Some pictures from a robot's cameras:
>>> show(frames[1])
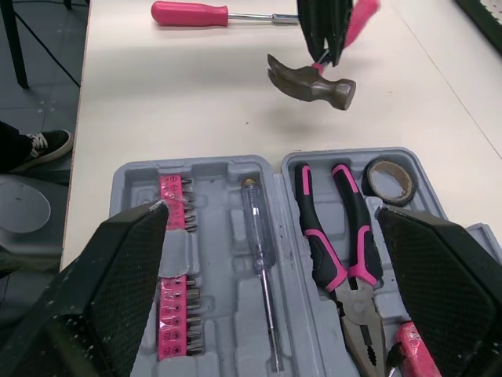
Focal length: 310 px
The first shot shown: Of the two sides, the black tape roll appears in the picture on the right.
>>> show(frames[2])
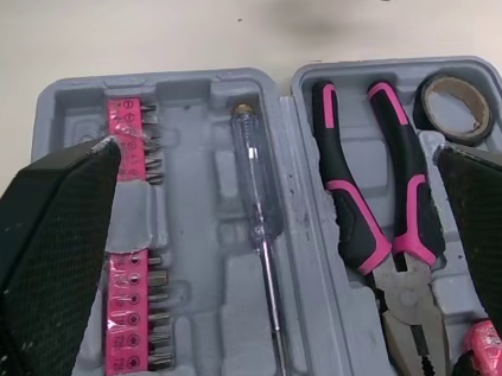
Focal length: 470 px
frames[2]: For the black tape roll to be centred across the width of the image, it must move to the left.
